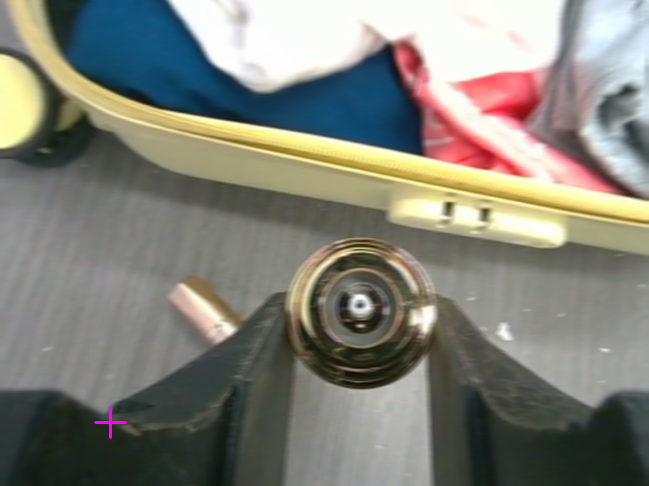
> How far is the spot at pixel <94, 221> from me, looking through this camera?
30.8 cm
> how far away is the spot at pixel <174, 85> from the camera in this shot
21.9 cm
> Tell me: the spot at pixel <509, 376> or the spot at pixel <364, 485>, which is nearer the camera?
the spot at pixel <509, 376>
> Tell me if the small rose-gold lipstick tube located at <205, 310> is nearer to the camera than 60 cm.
yes
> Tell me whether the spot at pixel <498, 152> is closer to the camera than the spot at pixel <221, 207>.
yes
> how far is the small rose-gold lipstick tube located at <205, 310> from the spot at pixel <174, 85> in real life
11.6 cm
